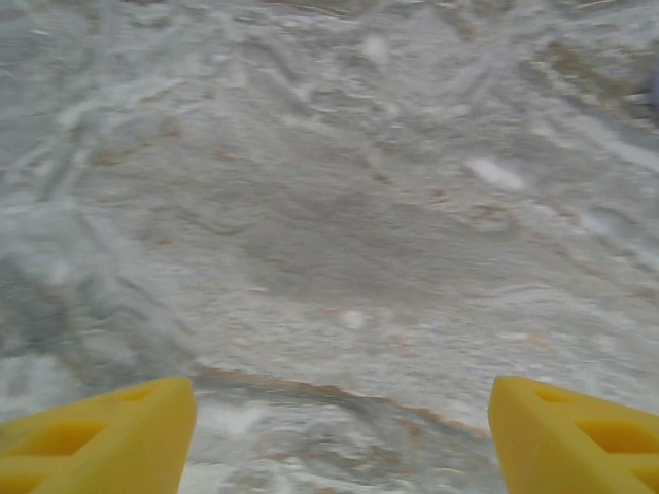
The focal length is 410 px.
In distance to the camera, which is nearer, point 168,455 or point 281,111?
point 168,455

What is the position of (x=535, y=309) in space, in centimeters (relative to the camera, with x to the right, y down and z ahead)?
(10.4, 3.2, 20.7)

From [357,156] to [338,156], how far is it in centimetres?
1.2

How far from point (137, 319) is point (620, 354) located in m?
0.255

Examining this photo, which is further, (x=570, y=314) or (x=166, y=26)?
(x=166, y=26)

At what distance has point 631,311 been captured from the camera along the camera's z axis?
202 millimetres

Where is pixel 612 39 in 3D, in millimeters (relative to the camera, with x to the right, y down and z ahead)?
(168, -126, 242)

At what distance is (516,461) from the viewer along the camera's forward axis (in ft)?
0.265

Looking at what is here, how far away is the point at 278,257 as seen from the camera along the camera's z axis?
8.99 inches

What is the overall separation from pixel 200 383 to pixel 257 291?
0.057 metres

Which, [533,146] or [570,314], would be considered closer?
[570,314]

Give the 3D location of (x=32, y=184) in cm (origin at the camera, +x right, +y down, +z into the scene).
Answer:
(-19.5, -4.1, 25.8)

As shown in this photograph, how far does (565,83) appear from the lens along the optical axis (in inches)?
9.36

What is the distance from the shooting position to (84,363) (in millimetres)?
224

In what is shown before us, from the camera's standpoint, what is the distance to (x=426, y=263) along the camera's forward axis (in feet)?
0.718

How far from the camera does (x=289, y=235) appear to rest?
23.1 centimetres

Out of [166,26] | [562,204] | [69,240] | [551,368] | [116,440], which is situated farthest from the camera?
[166,26]

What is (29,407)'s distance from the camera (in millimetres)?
221

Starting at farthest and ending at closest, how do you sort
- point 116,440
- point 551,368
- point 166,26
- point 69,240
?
1. point 166,26
2. point 69,240
3. point 551,368
4. point 116,440

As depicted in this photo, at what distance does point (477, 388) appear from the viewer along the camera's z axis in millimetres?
200

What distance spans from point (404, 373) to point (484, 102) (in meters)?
0.164

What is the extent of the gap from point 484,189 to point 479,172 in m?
0.011

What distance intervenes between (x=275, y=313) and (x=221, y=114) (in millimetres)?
132
